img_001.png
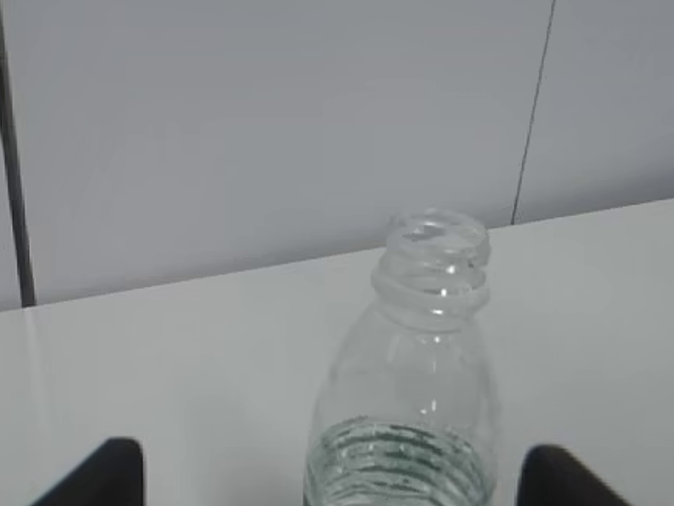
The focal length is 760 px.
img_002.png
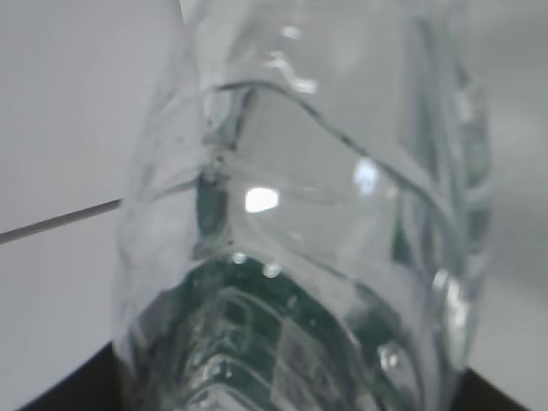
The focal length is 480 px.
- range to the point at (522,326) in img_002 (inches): 10.1
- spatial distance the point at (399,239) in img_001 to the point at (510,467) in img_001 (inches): 8.4
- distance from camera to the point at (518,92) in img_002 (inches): 8.7
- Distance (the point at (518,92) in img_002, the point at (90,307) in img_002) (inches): 13.5
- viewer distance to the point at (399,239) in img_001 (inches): 8.0
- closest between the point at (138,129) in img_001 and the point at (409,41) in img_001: point at (138,129) in img_001
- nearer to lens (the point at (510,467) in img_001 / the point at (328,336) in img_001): point at (510,467) in img_001
